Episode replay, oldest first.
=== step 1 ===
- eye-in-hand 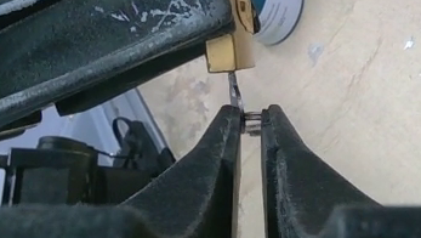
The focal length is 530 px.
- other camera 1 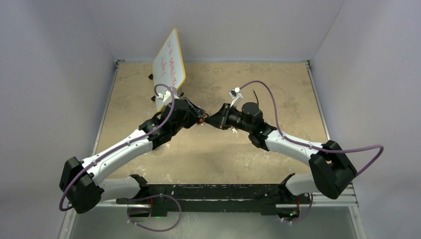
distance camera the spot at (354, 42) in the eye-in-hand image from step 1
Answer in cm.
36.0 centimetres

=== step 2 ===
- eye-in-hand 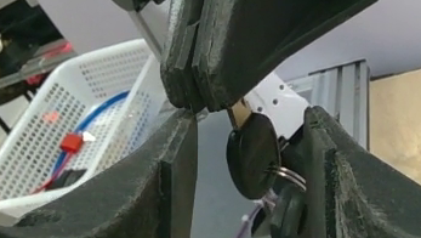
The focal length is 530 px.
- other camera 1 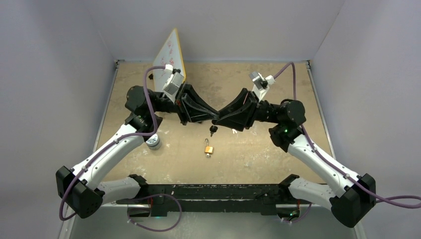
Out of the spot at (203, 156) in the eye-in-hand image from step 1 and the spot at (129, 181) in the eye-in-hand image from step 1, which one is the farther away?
the spot at (129, 181) in the eye-in-hand image from step 1

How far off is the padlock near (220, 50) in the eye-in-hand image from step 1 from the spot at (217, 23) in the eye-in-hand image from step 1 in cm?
1.0 centimetres

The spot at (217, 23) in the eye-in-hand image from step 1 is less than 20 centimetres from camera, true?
yes

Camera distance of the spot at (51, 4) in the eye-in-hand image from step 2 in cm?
109.6 centimetres

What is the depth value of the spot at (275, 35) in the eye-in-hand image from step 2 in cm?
14.8 centimetres

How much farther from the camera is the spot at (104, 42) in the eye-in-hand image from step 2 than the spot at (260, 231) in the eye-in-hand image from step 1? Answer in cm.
69.1 centimetres

